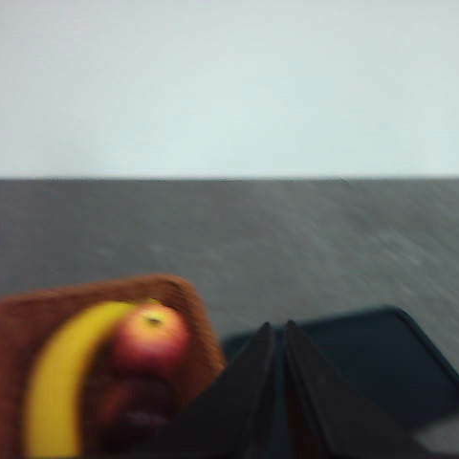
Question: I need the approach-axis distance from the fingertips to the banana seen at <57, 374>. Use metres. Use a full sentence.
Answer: Moving straight along its axis, the tool tip reaches the level of the banana seen at <57, 374> after 0.197 metres.

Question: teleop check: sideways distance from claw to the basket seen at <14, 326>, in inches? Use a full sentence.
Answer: The side offset from the fingertips to the basket seen at <14, 326> works out to 9.8 inches to the left.

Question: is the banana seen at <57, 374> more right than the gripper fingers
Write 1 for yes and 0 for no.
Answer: 0

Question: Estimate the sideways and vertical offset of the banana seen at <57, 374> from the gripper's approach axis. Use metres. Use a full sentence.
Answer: The sideways and vertical offset from the gripper's axis to the banana seen at <57, 374> is 0.188 metres to the left and 0.172 metres down.

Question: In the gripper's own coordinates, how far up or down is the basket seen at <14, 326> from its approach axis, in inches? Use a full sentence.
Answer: In the tool frame, the vertical correction needed to align with the basket seen at <14, 326> is 6.2 inches down.

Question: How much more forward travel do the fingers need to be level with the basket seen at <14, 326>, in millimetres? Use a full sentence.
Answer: In the pointing direction, the distance still to close between the jaws and the basket seen at <14, 326> is 245 millimetres.

